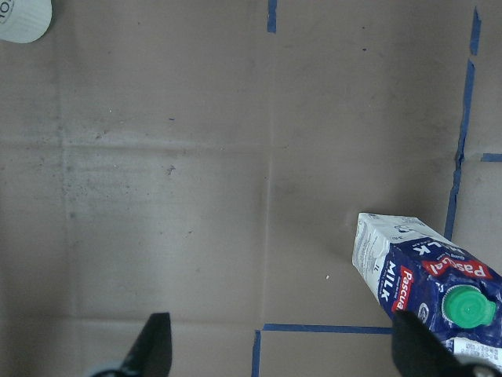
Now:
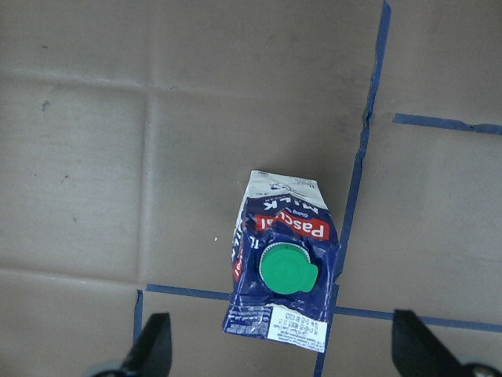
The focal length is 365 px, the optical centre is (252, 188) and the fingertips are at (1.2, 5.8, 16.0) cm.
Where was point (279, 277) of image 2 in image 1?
[465, 315]
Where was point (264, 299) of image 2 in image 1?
[445, 334]
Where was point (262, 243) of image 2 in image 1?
[446, 287]
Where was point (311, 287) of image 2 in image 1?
[491, 320]
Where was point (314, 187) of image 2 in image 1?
[423, 224]
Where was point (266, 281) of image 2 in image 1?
[453, 319]
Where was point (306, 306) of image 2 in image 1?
[484, 336]
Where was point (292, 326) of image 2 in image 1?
[474, 354]
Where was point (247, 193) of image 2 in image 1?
[382, 238]
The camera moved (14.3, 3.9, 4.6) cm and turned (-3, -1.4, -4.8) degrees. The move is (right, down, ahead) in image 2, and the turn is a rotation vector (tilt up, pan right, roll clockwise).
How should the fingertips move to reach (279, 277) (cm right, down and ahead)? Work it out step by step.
Same point in image 1: (465, 315)
Lens distortion: small
With the camera's turn undone = (465, 315) rotated by (3, 1.4, 4.8) degrees = (463, 313)
Shift in x = 463 - 279 = 184 px
Pixels from centre = 463 - 252 = 211 px
Depth = (focal length × move right - pixels from centre × move ahead) / shift = (365 × 14.3 - 211 × 4.6) / 184 = (5219.5 - 970.6) / 184 = 4248.9 / 184 = 23.1 cm
Right of the camera = (x - centre x) × depth / focal length = (279 - 252) × 23.1 / 365 = 1.7 cm
Down from the camera = (y - centre y) × depth / focal length = (277 - 188) × 23.1 / 365 = 5.6 cm
From the fingertips = (right, down, depth) - fingertips = (1.7, 5.6, 23.1) - (1.2, 5.8, 16.0) = (0.5, -0.2, 7.1) cm
Between the fingers? no
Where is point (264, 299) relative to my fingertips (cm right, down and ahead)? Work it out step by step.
Same point in image 1: (445, 334)
Lens distortion: small
With the camera's turn undone = (445, 334) rotated by (3, 1.4, 4.8) degrees = (440, 330)
Shift in x = 440 - 264 = 176 px
Pixels from centre = 440 - 252 = 188 px
Depth = (focal length × move right - pixels from centre × move ahead) / shift = (365 × 14.3 - 188 × 4.6) / 176 = (5219.5 - 864.8) / 176 = 4354.7 / 176 = 24.7 cm
Right of the camera = (x - centre x) × depth / focal length = (264 - 252) × 24.7 / 365 = 0.8 cm
Down from the camera = (y - centre y) × depth / focal length = (299 - 188) × 24.7 / 365 = 7.5 cm
From the fingertips = (right, down, depth) - fingertips = (0.8, 7.5, 24.7) - (1.2, 5.8, 16.0) = (-0.4, 1.7, 8.7) cm
Between the fingers? no
